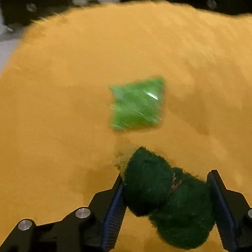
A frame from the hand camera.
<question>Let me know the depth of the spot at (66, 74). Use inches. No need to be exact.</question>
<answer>10</answer>
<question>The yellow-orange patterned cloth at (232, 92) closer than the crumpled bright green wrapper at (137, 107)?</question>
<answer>No</answer>
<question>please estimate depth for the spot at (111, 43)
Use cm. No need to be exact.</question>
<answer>30</answer>
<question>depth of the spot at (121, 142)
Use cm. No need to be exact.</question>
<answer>19</answer>
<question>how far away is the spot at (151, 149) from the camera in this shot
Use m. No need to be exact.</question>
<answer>0.19</answer>
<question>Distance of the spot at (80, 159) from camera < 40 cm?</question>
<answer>Yes</answer>
